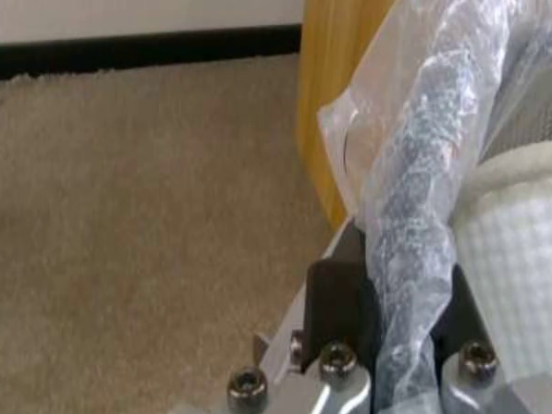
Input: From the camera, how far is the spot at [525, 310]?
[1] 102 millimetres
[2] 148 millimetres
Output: [2]
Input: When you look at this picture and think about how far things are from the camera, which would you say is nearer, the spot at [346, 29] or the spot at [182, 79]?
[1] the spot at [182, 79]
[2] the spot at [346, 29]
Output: [2]
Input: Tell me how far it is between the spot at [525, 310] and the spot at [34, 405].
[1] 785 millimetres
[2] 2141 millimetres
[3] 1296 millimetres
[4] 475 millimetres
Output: [4]
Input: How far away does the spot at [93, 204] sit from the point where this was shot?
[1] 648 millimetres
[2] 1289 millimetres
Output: [1]
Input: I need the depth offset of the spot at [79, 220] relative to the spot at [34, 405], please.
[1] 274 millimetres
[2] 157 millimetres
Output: [2]
